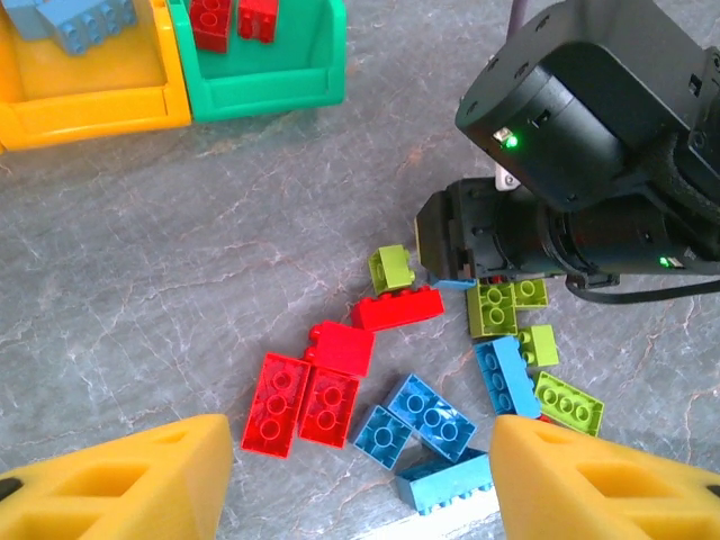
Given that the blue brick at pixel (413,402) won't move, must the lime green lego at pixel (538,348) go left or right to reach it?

Left.

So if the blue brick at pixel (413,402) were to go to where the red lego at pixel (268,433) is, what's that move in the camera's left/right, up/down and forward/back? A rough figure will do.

Left 4 inches, then down 0 inches, then back 1 inch.

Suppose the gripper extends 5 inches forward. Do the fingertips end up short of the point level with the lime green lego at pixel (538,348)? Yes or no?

Yes.

